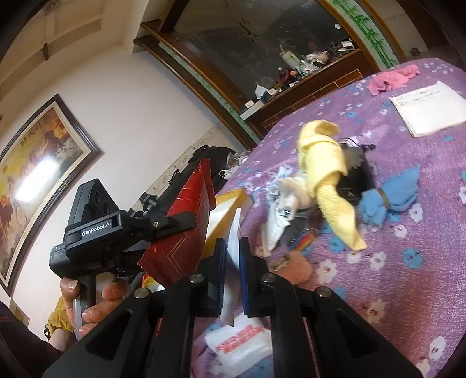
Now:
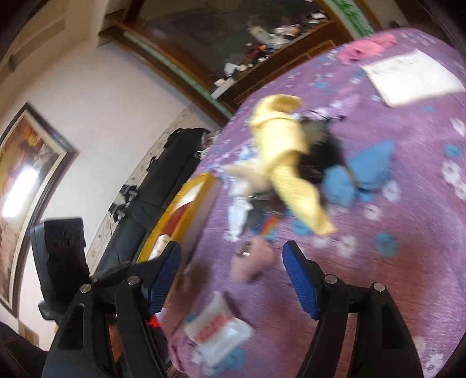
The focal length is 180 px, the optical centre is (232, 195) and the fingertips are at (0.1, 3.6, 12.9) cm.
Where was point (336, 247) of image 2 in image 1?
[368, 262]
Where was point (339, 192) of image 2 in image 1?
[373, 212]
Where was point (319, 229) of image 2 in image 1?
[354, 246]
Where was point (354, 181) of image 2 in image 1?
[386, 202]
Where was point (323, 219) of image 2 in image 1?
[357, 237]
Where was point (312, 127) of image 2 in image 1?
[350, 153]
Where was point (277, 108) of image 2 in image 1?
[320, 132]
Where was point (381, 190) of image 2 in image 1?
[407, 212]
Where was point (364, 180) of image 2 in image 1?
[394, 202]
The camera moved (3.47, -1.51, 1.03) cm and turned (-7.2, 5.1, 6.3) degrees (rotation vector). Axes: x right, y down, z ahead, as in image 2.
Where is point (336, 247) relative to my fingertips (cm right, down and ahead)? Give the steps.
Same point in image 1: (368, 262)
Lens distortion: too large to triangulate
Estimated depth ≈ 13.9 cm
Right of the camera ≈ 9.6 cm
Down from the camera ≈ 4.7 cm
From the fingertips = (right, down, depth) - fingertips = (9.6, 4.7, 13.9) - (0.1, 3.6, 12.9) = (9.5, 1.1, 1.0) cm
Between the fingers? no
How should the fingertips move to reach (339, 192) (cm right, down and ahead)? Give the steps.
Same point in image 1: (373, 212)
Lens distortion: significant, but it mostly cancels in the depth
Corrected for the turn = (373, 212) rotated by (7.2, -5.1, -6.3) degrees = (349, 175)
Shift in y = 175 - 192 = -17 px
Pixels from centre = 175 - 195 = -20 px
Depth = (focal length * move down - pixels from centre * move ahead) / shift = (180 * (-1.51) - (-20) * 1.03) / (-17) = (-271.8 - (-20.6)) / (-17) = -251.2 / (-17) = 14.8 cm
Right of the camera ≈ 10.1 cm
Down from the camera ≈ -0.3 cm
From the fingertips = (right, down, depth) - fingertips = (10.1, -0.3, 14.8) - (0.1, 3.6, 12.9) = (10.0, -3.9, 1.9) cm
Between the fingers? no
